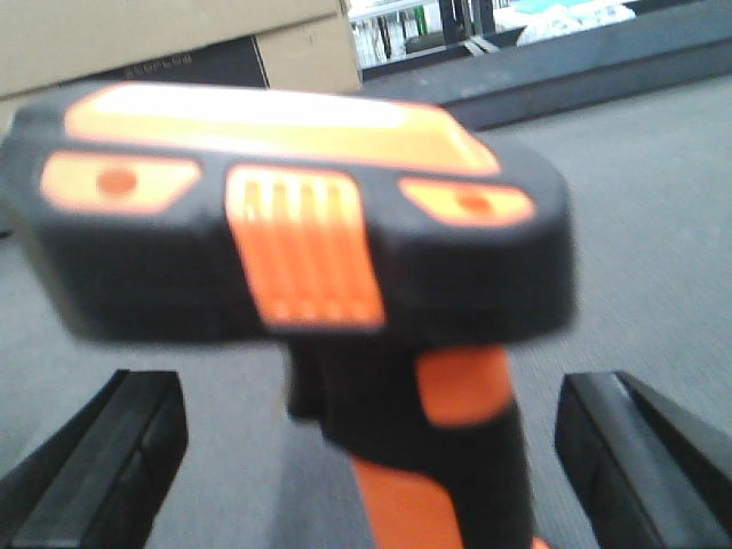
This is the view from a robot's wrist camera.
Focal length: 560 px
Query: If you measured straight from pixel (479, 509) to pixel (694, 190) with a ruler, what would you get?
Result: about 37.5 centimetres
Query: Tell me by how much pixel (479, 509) is farther from the camera than pixel (325, 259).
Result: about 4.6 centimetres
Query: Out of pixel (694, 190) and pixel (469, 500), which one is the farther away?
Result: pixel (694, 190)
Query: what is distance of pixel (470, 60) to the camera
Result: about 65.2 centimetres
Query: what is distance of pixel (138, 50) to the camera
Result: about 66.5 centimetres
Query: Tell me if pixel (61, 129) is nearer to the camera than 4 centimetres. Write 1 for yes and 0 for no.
Result: 0
